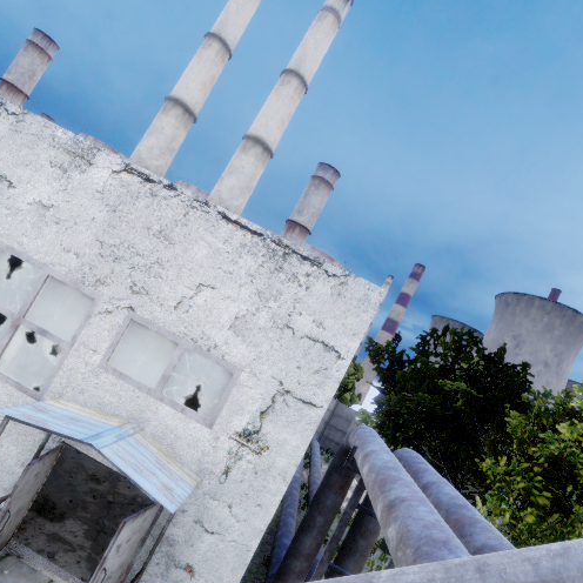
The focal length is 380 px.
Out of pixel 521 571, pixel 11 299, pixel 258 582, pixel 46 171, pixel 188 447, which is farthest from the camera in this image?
pixel 11 299

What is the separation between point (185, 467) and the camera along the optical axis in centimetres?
722

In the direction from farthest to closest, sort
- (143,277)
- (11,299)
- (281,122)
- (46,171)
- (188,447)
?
1. (281,122)
2. (11,299)
3. (46,171)
4. (143,277)
5. (188,447)

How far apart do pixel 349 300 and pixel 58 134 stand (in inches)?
290

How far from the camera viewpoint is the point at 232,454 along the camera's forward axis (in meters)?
7.34

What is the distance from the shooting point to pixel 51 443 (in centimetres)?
762

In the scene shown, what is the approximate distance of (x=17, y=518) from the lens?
714cm

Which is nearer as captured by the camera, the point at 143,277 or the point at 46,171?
the point at 143,277

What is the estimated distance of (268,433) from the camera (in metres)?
7.36

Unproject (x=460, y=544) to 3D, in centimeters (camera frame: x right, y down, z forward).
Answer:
(131, 197, 277)

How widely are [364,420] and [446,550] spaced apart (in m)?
11.7

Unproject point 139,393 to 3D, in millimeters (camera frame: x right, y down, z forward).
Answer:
(-3070, 2080, 7665)

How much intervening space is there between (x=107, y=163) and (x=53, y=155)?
1.23 meters

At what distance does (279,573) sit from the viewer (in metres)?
7.43

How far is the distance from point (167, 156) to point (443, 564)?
32.5 m

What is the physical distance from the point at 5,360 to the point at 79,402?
969cm

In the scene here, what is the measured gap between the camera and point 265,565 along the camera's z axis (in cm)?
1066

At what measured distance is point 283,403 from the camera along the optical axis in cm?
744

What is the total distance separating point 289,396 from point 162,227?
445cm

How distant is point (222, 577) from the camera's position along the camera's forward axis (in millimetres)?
6972

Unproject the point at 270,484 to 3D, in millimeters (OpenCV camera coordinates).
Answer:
(-396, 3798, 7195)

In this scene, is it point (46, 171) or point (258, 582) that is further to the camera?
point (258, 582)

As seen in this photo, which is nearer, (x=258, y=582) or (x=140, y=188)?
(x=140, y=188)
